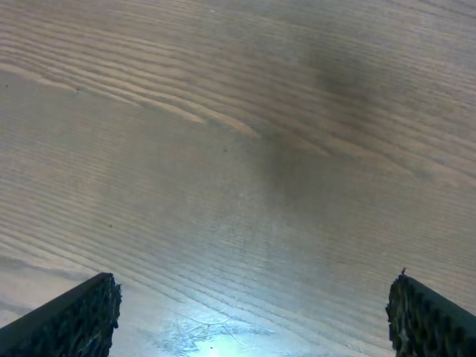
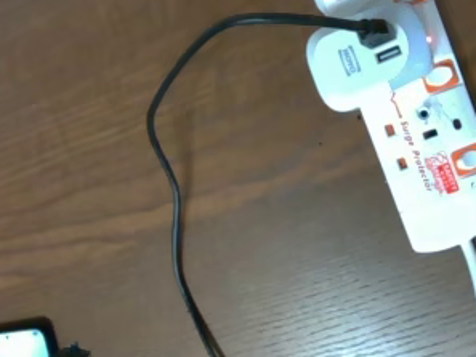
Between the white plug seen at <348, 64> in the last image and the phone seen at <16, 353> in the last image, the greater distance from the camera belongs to the phone.
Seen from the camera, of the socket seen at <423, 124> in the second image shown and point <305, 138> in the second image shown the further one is point <305, 138> in the second image shown.
